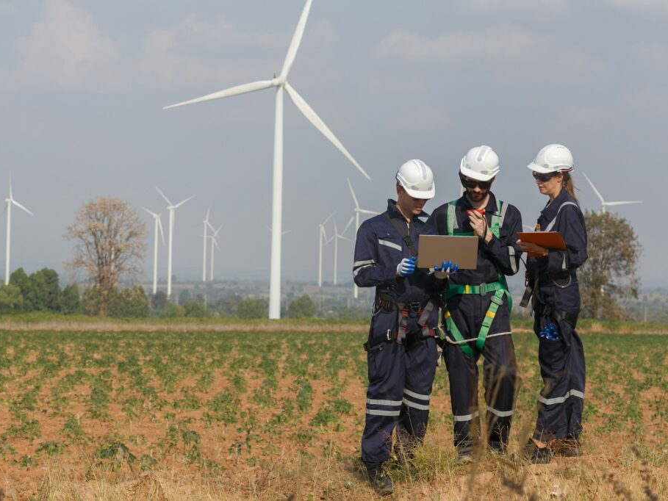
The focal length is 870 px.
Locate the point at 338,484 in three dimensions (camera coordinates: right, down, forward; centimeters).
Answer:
(3, 179, 662)

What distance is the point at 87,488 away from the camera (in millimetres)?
6347

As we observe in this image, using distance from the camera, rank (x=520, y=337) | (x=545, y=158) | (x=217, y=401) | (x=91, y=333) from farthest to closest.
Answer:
(x=91, y=333)
(x=217, y=401)
(x=545, y=158)
(x=520, y=337)

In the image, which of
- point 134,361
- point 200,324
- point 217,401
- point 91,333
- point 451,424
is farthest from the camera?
point 200,324

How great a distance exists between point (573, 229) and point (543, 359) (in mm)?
1095

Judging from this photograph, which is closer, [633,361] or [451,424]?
[451,424]

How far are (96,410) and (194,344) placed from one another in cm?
1521

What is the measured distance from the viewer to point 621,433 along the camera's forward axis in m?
10.6

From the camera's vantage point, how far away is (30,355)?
22.7m

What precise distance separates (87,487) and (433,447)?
2.60m

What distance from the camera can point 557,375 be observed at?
7072mm

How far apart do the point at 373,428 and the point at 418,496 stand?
69 centimetres

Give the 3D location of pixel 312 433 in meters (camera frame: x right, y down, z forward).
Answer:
(-0.28, 2.41, 11.42)

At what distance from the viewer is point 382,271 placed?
638 cm

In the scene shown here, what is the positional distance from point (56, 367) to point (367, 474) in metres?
13.8

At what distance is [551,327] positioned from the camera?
701cm

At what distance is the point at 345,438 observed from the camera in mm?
11394

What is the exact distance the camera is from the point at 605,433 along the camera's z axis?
11.5m

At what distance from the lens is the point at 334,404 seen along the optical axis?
13877 mm

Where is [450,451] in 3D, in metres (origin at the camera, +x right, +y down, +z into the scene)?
(0.90, 1.55, 6.71)

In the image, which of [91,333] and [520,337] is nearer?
[520,337]

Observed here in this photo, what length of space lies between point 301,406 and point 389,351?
740cm

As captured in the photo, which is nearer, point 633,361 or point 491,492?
point 491,492
